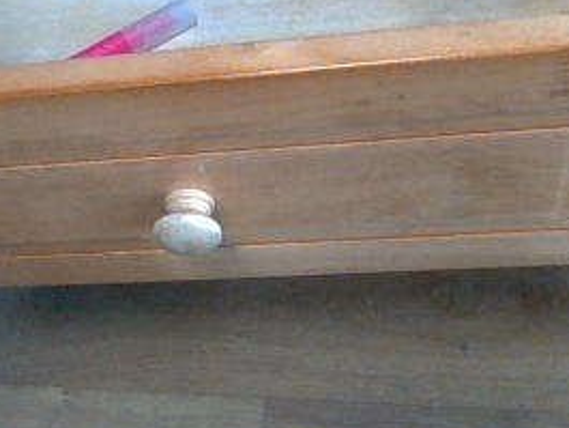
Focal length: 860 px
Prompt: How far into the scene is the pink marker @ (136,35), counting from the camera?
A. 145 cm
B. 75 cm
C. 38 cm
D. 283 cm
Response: C

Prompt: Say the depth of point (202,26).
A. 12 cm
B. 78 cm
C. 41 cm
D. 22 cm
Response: C

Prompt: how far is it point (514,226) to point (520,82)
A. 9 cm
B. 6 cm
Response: A

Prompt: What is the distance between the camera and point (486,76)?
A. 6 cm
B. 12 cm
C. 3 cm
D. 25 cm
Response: D

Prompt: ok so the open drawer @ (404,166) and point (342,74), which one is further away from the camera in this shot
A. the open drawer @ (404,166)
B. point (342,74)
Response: A

